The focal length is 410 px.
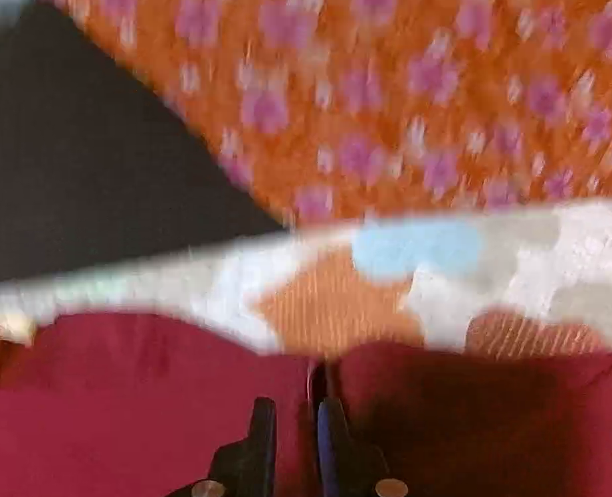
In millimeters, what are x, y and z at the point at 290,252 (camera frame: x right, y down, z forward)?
(-11, 3, 295)

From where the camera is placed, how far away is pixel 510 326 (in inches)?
8.14

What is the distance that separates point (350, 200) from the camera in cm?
30.3

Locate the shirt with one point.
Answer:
[53,433]

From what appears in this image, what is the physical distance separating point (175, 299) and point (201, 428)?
12.0cm

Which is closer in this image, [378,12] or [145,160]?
[378,12]

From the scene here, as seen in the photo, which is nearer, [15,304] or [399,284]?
[399,284]

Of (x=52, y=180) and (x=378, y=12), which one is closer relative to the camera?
(x=378, y=12)

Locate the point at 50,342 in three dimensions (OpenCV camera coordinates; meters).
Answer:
(-0.184, 0.063, 0.247)

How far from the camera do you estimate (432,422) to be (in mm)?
155

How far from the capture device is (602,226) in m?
0.250

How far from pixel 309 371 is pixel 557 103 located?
244 millimetres

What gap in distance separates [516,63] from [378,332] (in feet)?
0.642

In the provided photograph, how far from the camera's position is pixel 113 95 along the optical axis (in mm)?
250

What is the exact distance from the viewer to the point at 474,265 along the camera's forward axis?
247 mm

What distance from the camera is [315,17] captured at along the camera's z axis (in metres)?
0.219

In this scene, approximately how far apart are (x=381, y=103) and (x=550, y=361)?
0.602ft

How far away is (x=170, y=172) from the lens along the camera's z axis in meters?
0.287
